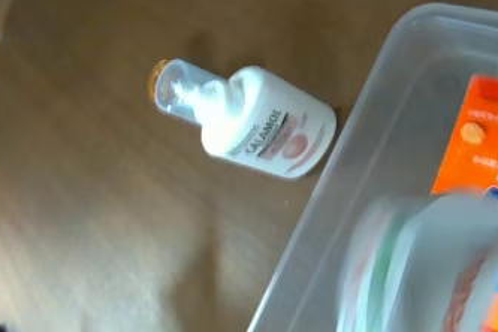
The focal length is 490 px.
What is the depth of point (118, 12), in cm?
59.7
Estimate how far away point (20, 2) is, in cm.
79.1
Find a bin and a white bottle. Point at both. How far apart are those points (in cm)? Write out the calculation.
Bin: at (449, 42), depth ≈ 23.6 cm
White bottle: at (266, 124), depth ≈ 30.9 cm
Offset across the image ≈ 9.4 cm
Depth offset = 30.9 - 23.6 = 7.3 cm
Total distance = √(offset across the image² + depth offset²) = √(9.4² + 7.3²) = 11.9 cm
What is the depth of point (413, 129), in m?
0.274
